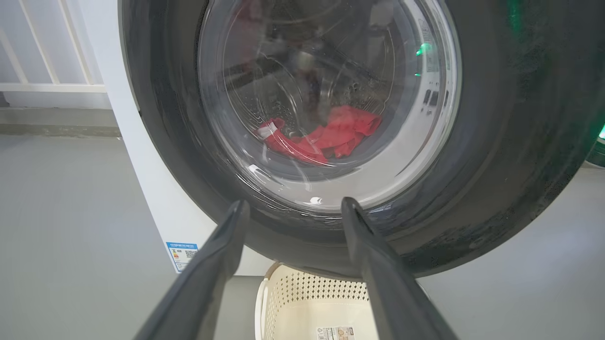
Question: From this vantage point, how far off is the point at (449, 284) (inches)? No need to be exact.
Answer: 22

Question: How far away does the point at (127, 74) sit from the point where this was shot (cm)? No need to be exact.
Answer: 27

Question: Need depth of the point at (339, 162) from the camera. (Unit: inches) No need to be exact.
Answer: 16

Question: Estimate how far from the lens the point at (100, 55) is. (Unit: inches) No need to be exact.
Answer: 11

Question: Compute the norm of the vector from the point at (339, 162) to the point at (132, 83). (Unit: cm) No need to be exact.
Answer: 31

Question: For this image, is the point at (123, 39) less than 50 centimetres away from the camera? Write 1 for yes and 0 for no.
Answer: 1

